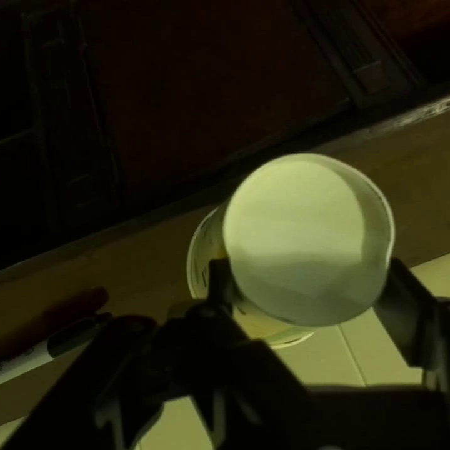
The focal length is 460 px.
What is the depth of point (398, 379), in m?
0.456
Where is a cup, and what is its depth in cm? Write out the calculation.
Position in the image: (300, 229)
Opposite edges: (226, 200), (375, 301)
Size in the image = sqrt((375 - 226)**2 + (301 - 200)**2) = 180 px
Physical size ~ 6.0 cm
Distance from the camera = focal length * physical size / size in the image = 460 * 6.0 / 180 = 15.3 cm
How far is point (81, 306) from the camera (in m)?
0.319
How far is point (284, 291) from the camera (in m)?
0.147
